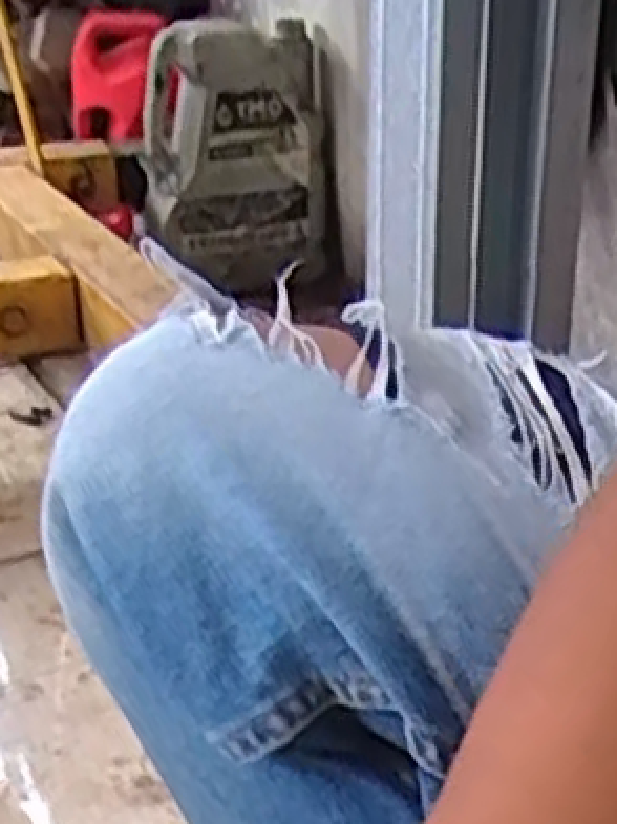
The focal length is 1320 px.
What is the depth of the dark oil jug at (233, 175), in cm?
159.4
